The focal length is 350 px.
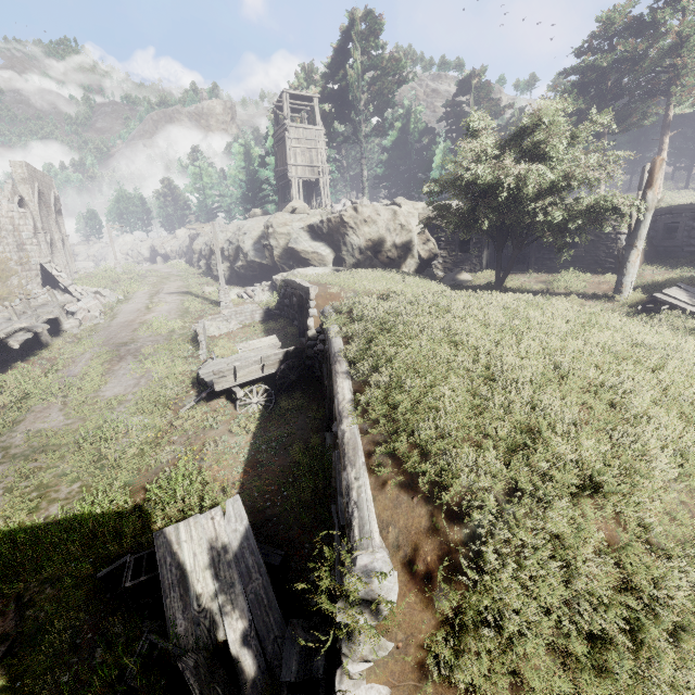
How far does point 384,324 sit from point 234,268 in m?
22.2

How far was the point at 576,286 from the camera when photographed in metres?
15.1

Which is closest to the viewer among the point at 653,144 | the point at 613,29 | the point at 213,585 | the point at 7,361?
the point at 213,585

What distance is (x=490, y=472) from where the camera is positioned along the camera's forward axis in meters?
3.47

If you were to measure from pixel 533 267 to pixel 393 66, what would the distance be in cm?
2358

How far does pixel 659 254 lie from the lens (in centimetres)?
1648

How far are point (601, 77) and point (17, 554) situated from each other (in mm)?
37149

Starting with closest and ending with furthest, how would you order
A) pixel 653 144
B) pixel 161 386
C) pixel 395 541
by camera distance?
pixel 395 541 → pixel 161 386 → pixel 653 144

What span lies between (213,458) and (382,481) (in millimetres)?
6146

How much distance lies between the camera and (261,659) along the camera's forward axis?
15.2 ft

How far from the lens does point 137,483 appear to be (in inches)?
309

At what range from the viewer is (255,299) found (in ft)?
71.4

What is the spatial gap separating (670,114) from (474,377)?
101 feet

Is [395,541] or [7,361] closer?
[395,541]

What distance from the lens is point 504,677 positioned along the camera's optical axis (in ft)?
9.51

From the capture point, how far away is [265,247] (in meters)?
22.8

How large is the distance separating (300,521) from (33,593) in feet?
14.2

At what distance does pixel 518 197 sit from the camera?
42.0 ft

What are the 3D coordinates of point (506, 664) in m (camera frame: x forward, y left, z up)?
(2.83, -1.29, -2.57)

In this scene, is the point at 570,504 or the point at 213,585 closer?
the point at 570,504

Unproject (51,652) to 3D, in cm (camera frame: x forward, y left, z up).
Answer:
(488, 416, -428)

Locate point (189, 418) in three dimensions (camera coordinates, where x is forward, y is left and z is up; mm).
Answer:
(9992, 4543, -2045)

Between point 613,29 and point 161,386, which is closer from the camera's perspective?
point 161,386
